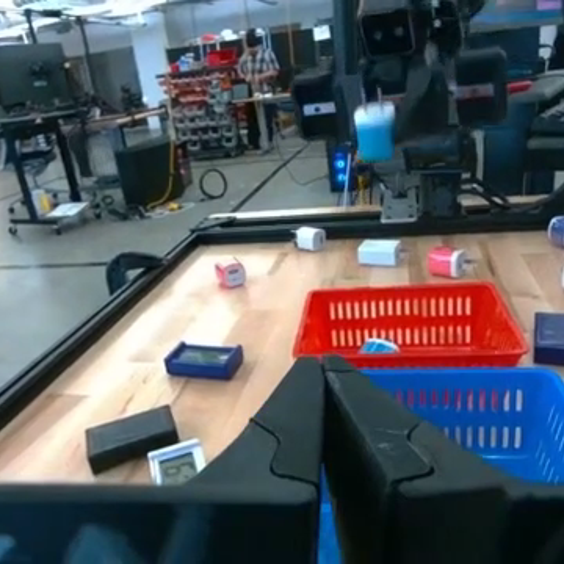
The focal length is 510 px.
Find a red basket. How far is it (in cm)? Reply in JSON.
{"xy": [448, 323], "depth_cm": 43.0}
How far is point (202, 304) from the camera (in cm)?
59.1
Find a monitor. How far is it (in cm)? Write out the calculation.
Pixel: (27, 65)
Edge pixels: (29, 46), (32, 105)
Size in pixels = √((32 − 29)² + (105 − 46)²) = 59 px
Actual size ≈ 39.5 cm
Depth = focal length × actual size ÷ size in pixels = 510 × 39.5 ÷ 59 = 341.4 cm
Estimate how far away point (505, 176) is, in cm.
97.7
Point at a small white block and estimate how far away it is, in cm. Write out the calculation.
Pixel: (379, 251)
Edge pixels: (357, 253), (400, 253)
Size in pixels = 400 − 357 = 43 px
Actual size ≈ 5.2 cm
Depth = focal length × actual size ÷ size in pixels = 510 × 5.2 ÷ 43 = 61.7 cm
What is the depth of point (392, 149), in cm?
40.0
